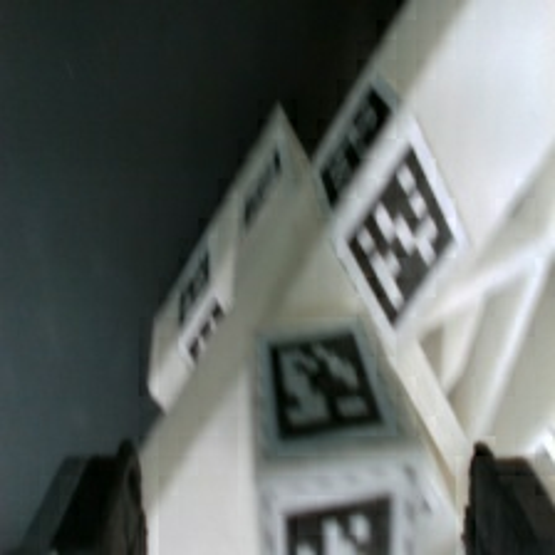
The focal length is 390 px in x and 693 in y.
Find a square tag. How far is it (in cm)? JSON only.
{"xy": [323, 385], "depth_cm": 8.0}
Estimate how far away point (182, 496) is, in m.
0.108
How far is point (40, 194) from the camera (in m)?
0.187
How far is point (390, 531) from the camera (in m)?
0.073
